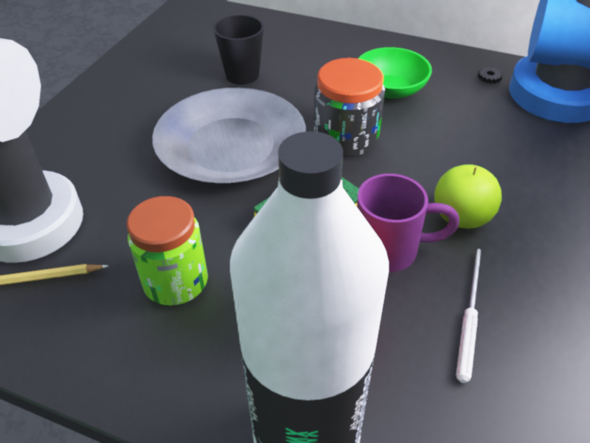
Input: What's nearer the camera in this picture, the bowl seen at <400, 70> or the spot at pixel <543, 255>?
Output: The spot at pixel <543, 255>
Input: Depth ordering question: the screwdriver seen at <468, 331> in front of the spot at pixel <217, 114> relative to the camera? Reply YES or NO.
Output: YES
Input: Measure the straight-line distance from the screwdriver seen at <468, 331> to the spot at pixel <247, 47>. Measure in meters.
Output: 0.486 m
